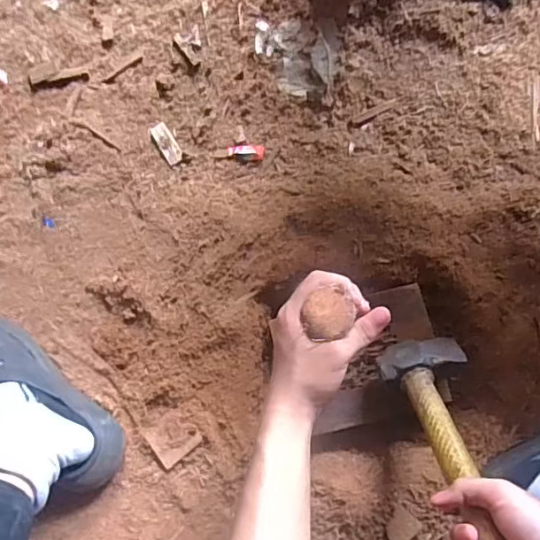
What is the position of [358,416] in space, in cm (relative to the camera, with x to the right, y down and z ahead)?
(10.0, 16.6, 58.3)

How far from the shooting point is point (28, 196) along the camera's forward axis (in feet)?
2.413

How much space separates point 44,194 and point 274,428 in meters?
0.515

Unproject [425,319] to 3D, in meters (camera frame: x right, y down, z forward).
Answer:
(0.178, 0.056, 0.593)

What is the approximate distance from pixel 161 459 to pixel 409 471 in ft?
0.948

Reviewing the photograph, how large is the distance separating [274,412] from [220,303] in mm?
264

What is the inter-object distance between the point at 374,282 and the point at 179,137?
32.9cm

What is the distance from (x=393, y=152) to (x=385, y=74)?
0.108 m

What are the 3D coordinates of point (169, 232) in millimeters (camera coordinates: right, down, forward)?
(-129, -48, 683)

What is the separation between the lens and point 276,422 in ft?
1.265

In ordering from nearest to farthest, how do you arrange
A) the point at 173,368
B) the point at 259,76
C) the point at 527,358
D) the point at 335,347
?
the point at 335,347 < the point at 527,358 < the point at 173,368 < the point at 259,76

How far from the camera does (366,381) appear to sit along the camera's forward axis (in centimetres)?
58.4

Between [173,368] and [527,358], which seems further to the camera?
[173,368]

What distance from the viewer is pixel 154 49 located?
762 millimetres

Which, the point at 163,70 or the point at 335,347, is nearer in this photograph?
the point at 335,347

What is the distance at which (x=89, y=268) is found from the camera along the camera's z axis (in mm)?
702

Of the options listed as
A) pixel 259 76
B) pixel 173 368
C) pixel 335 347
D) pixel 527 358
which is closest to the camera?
pixel 335 347

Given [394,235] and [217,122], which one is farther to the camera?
[217,122]

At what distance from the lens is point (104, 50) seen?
0.778 m

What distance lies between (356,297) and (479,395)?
26.2cm

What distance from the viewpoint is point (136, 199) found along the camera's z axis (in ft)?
2.328

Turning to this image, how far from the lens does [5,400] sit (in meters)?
0.568

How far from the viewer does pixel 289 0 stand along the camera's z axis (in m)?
0.716
